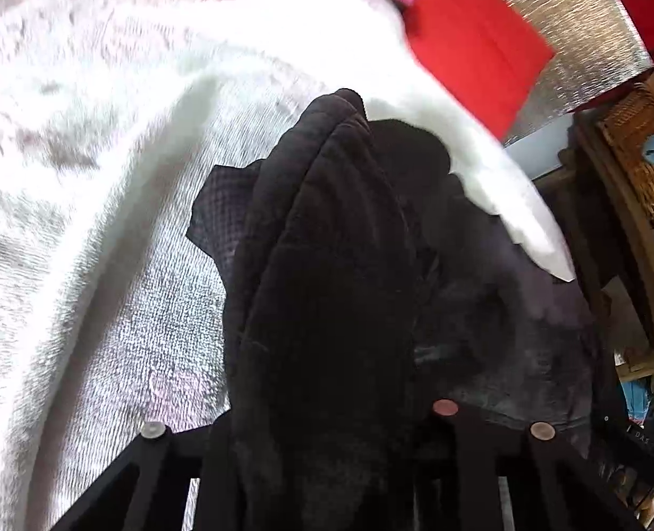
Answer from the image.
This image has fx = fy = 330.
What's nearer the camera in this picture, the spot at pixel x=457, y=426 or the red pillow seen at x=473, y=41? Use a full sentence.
Checking the spot at pixel x=457, y=426 against the red pillow seen at x=473, y=41, the one with less depth is the spot at pixel x=457, y=426.
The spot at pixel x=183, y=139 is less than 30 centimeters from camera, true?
Yes.
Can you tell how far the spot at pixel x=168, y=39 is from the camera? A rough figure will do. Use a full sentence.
The depth of the spot at pixel x=168, y=39 is 18 centimeters.
